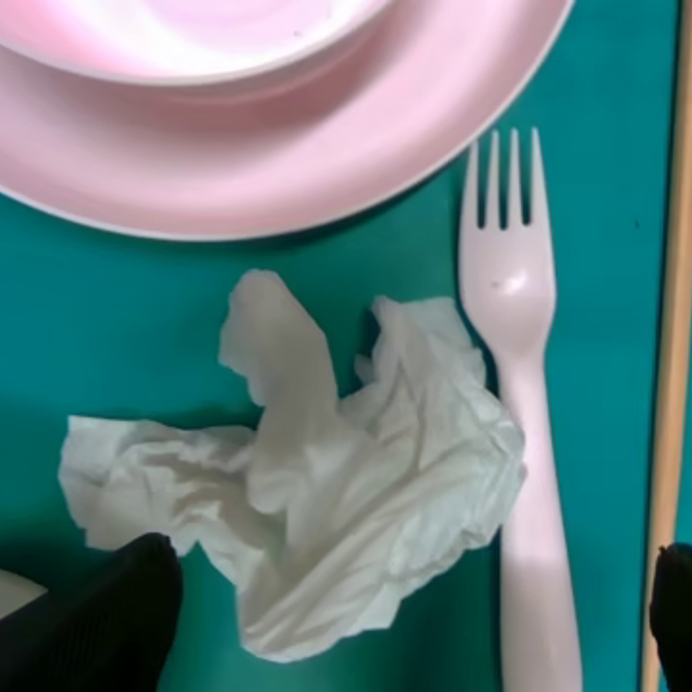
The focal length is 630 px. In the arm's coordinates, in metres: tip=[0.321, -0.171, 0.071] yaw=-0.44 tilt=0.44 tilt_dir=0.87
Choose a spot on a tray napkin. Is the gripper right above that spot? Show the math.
Tray napkin: pixel (321, 502)
Going straight down, the gripper lands at: (395, 512)
Error right in the picture ~ -0.015 m
Error up in the picture ~ 0.001 m
Picture right, in the arm's axes = (cos(yaw), sin(yaw)) = (cos(-0.44), sin(-0.44)) = (0.905, -0.426)
Picture up, in the arm's axes = (-sin(yaw), cos(yaw)) = (0.426, 0.905)
Move = error right * picture right + error up * picture up = -0.015 * (0.905, -0.426) + 0.001 * (0.426, 0.905) = (-0.013, 0.007) m
Goal = tip + move = (0.321, -0.171) + (-0.013, 0.007) = (0.308, -0.164) m
Length of the move = sqrt((-0.013)**2 + 0.007**2) = 0.015 m
Lined up (within 0.02 m)? 0.015 < 0.02, so yes
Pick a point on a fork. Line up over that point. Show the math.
Fork: pixel (518, 385)
Going straight down, the gripper lands at: (395, 512)
Error right in the picture ~ 0.034 m
Error up in the picture ~ 0.022 m
Picture right, in the arm's axes = (cos(yaw), sin(yaw)) = (cos(-0.44), sin(-0.44)) = (0.905, -0.426)
Picture up, in the arm's axes = (-sin(yaw), cos(yaw)) = (0.426, 0.905)
Move = error right * picture right + error up * picture up = 0.034 * (0.905, -0.426) + 0.022 * (0.426, 0.905) = (0.040, 0.005) m
Goal = tip + move = (0.321, -0.171) + (0.040, 0.005) = (0.361, -0.166) m
Length of the move = sqrt(0.040**2 + 0.005**2) = 0.040 m
Lined up before moving (within 0.02 m)? 0.040 >= 0.02, so no
